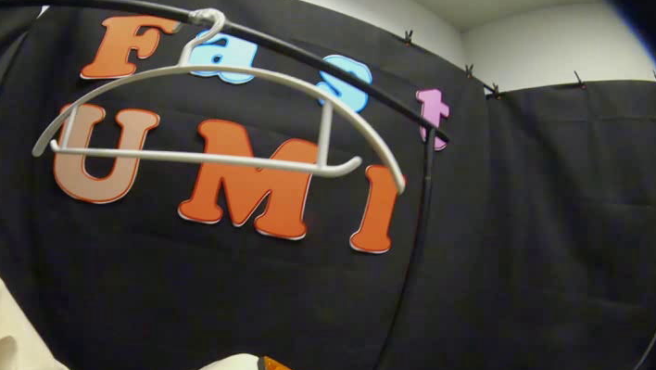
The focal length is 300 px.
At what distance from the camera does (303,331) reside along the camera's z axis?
33.57 inches

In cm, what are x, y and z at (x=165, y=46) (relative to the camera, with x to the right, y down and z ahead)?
(-47.1, -52.5, 74.7)

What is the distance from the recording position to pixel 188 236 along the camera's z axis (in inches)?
29.79

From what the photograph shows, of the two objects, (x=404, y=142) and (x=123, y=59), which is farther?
(x=404, y=142)

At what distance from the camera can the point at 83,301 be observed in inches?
23.02

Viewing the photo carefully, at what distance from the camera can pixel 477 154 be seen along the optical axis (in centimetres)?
131.1

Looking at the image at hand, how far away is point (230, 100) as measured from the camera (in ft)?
2.790

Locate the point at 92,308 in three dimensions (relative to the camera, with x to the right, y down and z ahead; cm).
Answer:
(-68.1, 41.1, 59.5)

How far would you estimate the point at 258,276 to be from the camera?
2.706ft

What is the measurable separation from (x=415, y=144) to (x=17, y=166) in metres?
1.380

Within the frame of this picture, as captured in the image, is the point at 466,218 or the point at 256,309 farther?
the point at 466,218

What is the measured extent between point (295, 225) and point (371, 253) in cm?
31.0

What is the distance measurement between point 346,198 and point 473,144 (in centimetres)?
77.3

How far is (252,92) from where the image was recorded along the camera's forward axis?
2.911 ft

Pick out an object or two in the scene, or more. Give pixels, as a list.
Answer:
- garment [6,369]
- bare hanger [219,119]

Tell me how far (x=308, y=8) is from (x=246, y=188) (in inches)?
33.35

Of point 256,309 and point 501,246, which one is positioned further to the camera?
point 501,246

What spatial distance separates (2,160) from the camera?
44.7 cm
